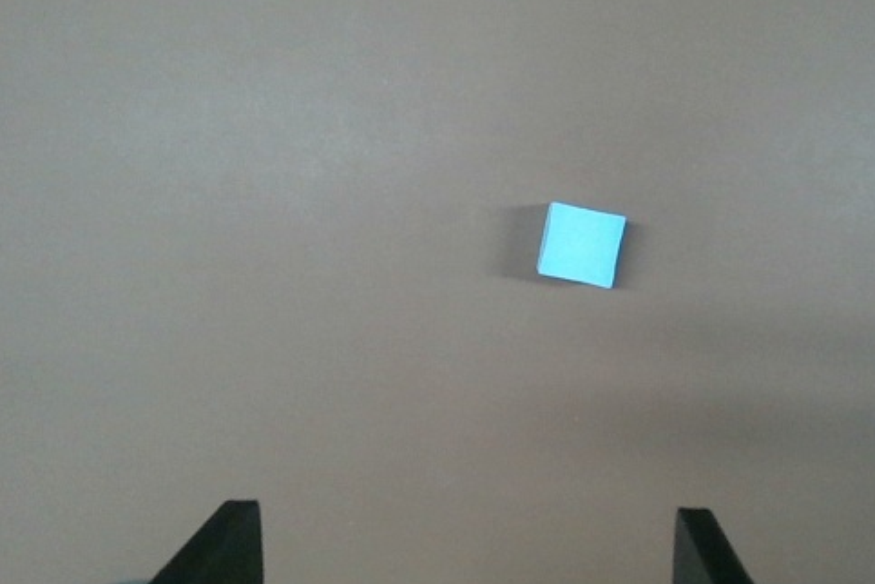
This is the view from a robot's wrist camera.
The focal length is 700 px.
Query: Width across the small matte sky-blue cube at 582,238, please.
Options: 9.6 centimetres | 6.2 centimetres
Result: 6.2 centimetres
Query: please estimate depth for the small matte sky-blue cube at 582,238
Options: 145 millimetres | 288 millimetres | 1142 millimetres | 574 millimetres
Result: 574 millimetres
